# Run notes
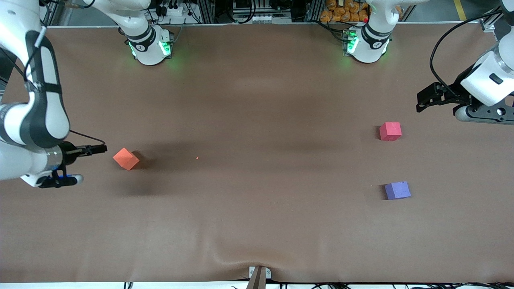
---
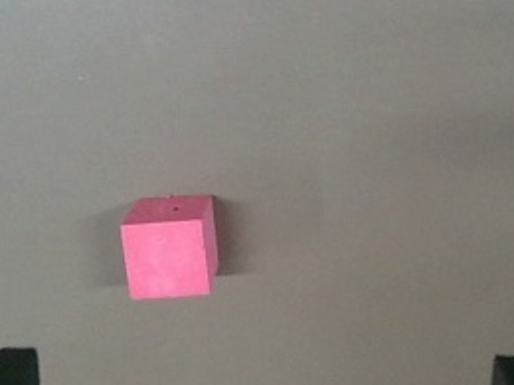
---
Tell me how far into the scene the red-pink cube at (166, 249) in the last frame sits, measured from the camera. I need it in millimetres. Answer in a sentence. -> The red-pink cube at (166, 249) in the last frame sits 577 millimetres from the camera.
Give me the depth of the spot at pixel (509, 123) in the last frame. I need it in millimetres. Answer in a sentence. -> The spot at pixel (509, 123) in the last frame sits 590 millimetres from the camera.
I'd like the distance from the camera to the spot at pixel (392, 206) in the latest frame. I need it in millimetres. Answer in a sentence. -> From where the picture was taken, the spot at pixel (392, 206) in the latest frame is about 615 millimetres away.
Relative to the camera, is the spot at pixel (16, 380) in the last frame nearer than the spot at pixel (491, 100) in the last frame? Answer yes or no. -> yes
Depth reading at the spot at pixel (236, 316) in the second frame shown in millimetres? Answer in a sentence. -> The estimated depth of the spot at pixel (236, 316) in the second frame shown from the camera is 652 millimetres.
